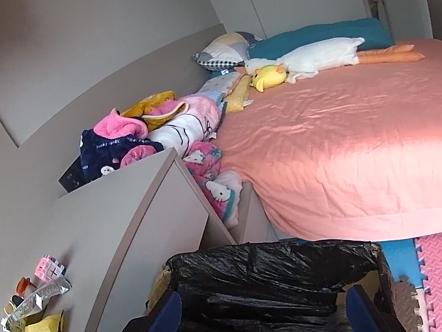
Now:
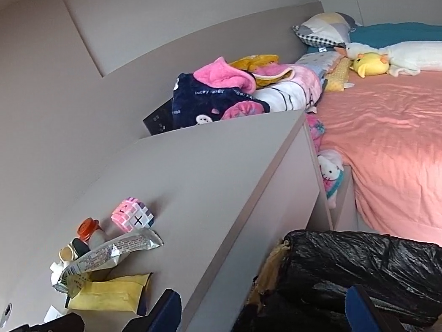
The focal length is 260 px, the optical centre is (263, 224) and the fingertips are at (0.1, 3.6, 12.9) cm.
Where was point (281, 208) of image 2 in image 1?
[165, 238]
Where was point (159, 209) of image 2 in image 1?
[69, 260]
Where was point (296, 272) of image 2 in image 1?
[186, 291]
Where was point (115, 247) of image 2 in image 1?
[37, 295]
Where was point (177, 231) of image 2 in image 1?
[80, 275]
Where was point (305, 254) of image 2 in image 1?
[187, 274]
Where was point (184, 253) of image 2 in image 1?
[84, 290]
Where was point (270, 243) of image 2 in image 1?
[157, 270]
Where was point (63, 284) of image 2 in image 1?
[8, 330]
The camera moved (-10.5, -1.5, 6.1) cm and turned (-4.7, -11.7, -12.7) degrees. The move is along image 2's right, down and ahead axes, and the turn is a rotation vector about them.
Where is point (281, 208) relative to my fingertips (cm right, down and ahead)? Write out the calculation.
In image 1: (165, 238)
Lens distortion: too large to triangulate
Estimated depth ~ 36.6 cm
Right of the camera = (x - centre x) * depth / focal length = (281 - 263) * 36.6 / 260 = 2.5 cm
Down from the camera = (y - centre y) * depth / focal length = (208 - 224) * 36.6 / 260 = -2.3 cm
Offset = (right, down, depth) - fingertips = (2.5, -2.3, 36.6) - (0.1, 3.6, 12.9) = (2.4, -5.9, 23.7) cm
Between the fingers? no
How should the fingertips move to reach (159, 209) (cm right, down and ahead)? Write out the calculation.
In image 1: (69, 260)
Lens distortion: too large to triangulate
Estimated depth ~ 33.9 cm
Right of the camera ~ -14.4 cm
Down from the camera ~ -2.0 cm
Offset = (right, down, depth) - fingertips = (-14.4, -2.0, 33.9) - (0.1, 3.6, 12.9) = (-14.5, -5.6, 21.0) cm
Between the fingers? no
